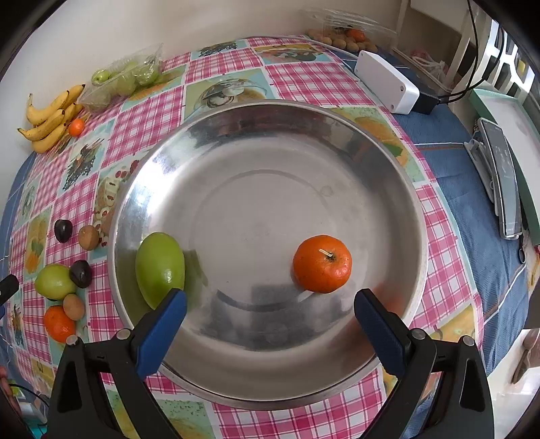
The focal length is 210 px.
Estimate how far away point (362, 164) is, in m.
0.154
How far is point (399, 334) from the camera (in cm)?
6.4
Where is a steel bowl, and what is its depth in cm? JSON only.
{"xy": [248, 180], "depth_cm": 17.2}
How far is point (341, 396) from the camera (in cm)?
10.6
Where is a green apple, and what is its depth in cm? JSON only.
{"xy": [160, 264], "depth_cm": 11.8}
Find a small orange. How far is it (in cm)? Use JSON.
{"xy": [321, 261], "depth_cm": 11.5}
